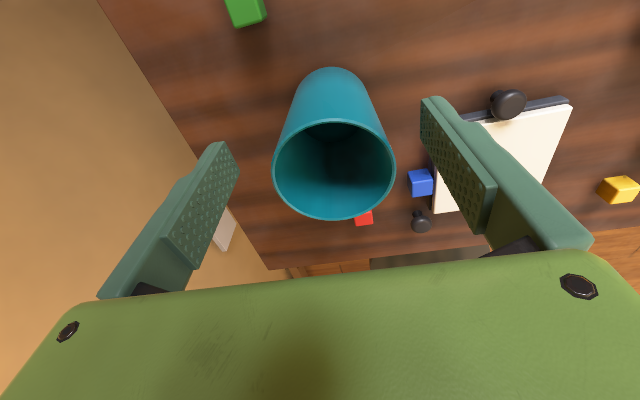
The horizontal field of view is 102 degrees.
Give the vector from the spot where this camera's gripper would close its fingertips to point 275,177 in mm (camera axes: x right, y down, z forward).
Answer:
(-25, 21, 0)

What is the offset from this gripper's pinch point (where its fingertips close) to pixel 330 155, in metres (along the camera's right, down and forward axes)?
(0.008, -0.003, 0.071)

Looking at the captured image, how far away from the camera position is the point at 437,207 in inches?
10.35

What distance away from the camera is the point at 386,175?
0.149 meters

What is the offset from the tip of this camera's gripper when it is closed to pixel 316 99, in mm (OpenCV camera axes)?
(-2, -22, 0)

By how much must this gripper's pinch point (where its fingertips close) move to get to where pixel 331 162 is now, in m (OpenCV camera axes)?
(0.009, 0.003, 0.064)

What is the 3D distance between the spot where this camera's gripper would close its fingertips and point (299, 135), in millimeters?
71

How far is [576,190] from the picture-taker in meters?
0.270

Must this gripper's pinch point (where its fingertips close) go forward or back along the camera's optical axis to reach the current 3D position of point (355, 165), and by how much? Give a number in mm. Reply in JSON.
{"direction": "forward", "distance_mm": 50}

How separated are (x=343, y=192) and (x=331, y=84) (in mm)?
69

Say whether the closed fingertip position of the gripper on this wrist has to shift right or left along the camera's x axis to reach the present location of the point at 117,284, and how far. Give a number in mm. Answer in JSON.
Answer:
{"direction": "left", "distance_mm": 62}

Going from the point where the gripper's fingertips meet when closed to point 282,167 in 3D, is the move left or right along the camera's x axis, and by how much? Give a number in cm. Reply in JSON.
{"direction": "left", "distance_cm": 2.4}

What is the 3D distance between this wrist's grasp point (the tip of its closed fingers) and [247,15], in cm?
9.4

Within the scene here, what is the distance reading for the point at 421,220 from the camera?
27.1 cm

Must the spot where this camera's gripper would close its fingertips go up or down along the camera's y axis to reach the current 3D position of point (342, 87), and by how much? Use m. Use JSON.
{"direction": "up", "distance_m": 0.035}

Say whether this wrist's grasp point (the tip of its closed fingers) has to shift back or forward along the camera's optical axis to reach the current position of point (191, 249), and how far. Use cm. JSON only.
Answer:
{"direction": "back", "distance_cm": 3.9}

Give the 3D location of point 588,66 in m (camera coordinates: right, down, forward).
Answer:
(0.200, -0.100, 0.193)

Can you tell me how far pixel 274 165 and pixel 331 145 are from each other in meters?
0.099

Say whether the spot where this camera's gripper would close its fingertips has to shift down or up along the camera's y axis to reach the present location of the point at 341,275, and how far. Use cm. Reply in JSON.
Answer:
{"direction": "down", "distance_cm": 4.8}

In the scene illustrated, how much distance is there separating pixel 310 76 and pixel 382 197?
0.348 ft
